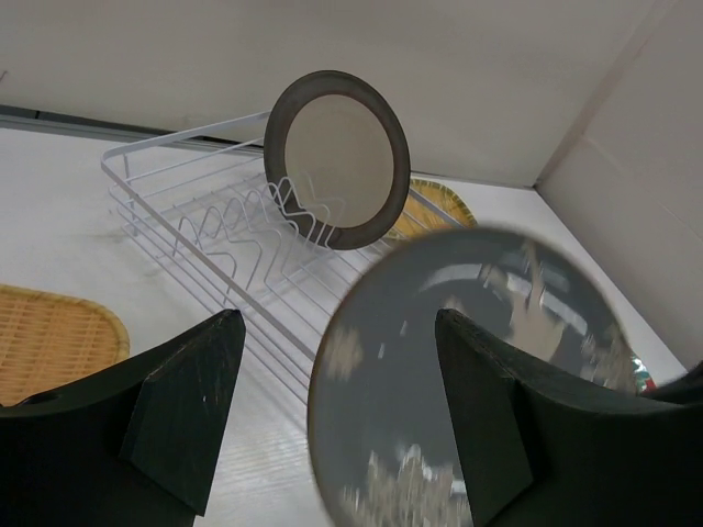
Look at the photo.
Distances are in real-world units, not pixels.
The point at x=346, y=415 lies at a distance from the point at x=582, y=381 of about 16.4 cm.
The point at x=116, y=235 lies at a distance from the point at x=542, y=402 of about 53.8 cm.
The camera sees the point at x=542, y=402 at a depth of 6.8 cm.
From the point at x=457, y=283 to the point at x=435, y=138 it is 66.5 cm.
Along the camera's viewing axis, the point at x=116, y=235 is 50.3 cm out.
